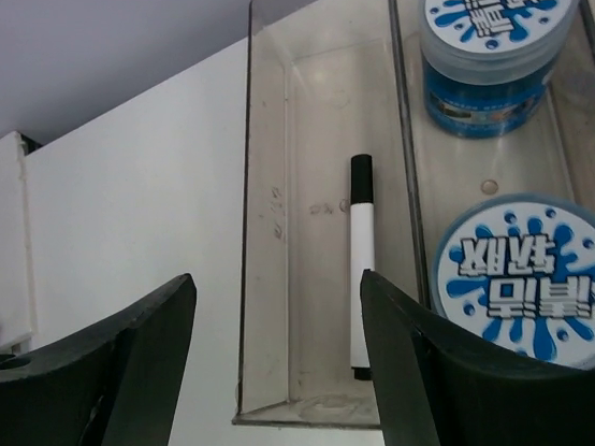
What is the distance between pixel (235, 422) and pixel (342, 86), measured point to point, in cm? 21 cm
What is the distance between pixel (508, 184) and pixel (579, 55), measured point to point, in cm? 7 cm
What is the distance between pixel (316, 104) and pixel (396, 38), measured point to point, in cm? 8 cm
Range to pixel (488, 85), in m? 0.19 m
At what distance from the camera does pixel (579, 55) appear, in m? 0.19 m
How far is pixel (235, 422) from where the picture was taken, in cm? 17 cm
